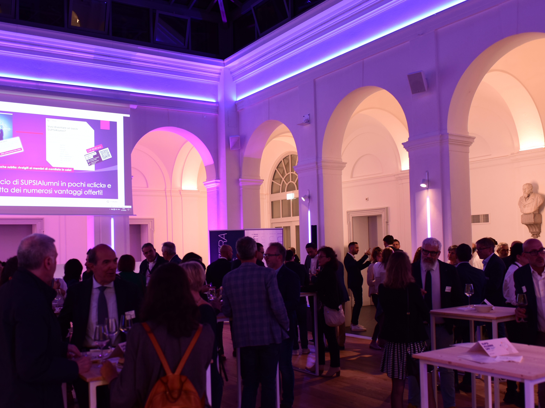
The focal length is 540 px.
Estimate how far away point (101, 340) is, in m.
2.94
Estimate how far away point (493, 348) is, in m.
3.02
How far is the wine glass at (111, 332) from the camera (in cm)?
330.9
